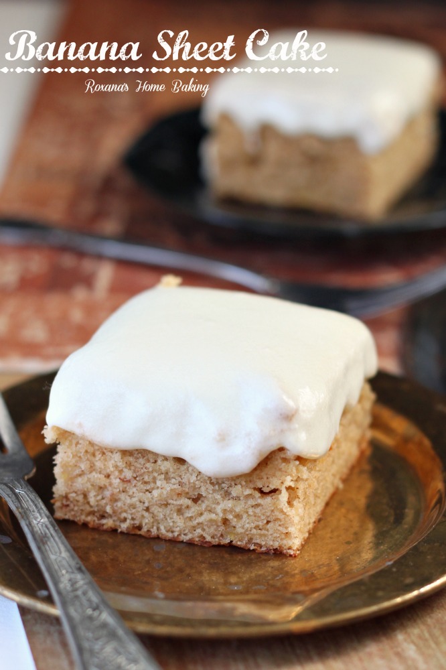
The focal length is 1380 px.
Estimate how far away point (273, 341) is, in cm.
35.5
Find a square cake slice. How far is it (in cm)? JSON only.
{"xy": [211, 417], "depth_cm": 33.7}
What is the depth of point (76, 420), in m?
0.35
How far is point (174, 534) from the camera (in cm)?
35.7
